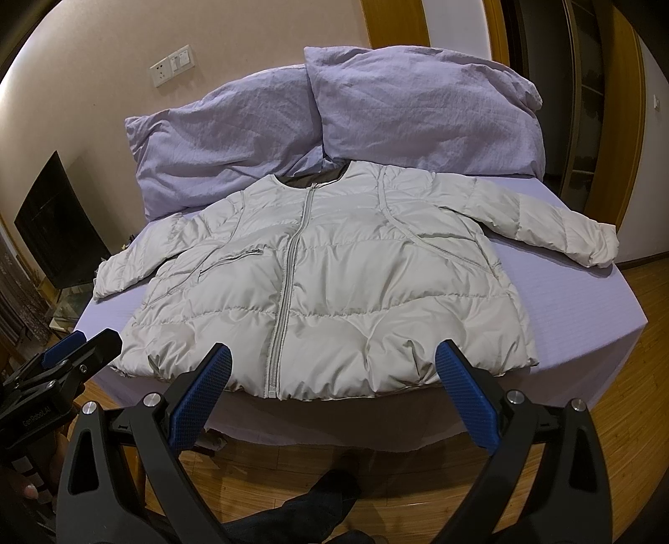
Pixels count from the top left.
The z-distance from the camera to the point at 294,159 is twenty-four inches.
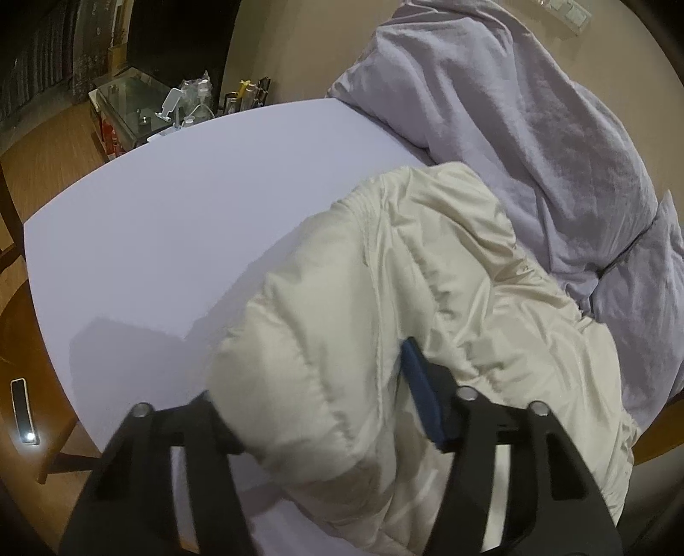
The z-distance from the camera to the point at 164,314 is five inches.
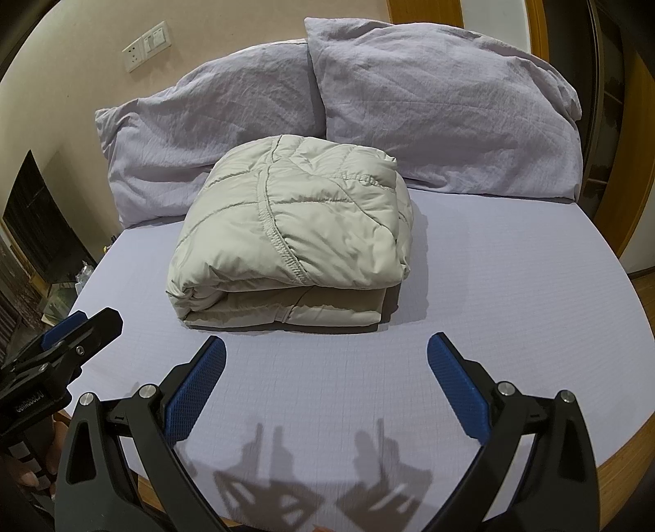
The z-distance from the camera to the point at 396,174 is eleven inches.
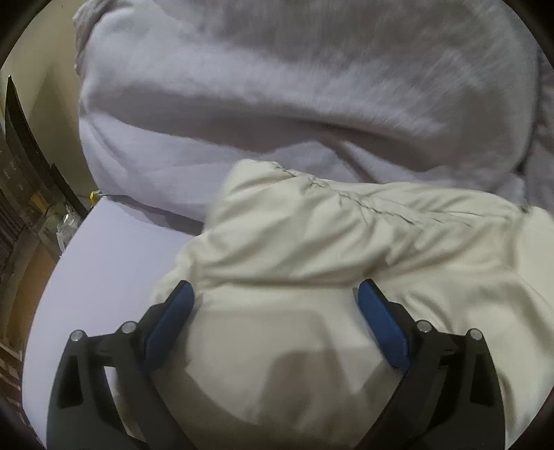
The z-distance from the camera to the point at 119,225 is eight inches.
